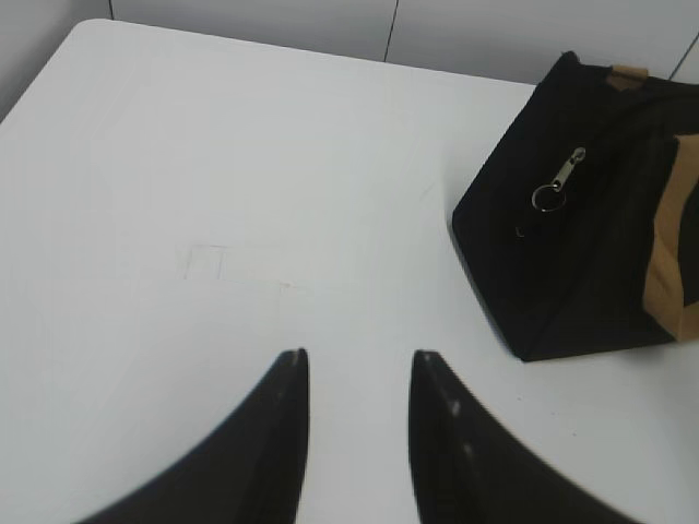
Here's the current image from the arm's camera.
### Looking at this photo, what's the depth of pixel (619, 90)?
34.7 centimetres

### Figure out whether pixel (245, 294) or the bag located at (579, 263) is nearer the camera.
the bag located at (579, 263)

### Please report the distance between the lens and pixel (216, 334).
41.0 centimetres

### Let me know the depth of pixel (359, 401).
38.8 centimetres

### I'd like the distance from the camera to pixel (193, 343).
40.2 centimetres

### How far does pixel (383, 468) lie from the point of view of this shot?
35.7 centimetres

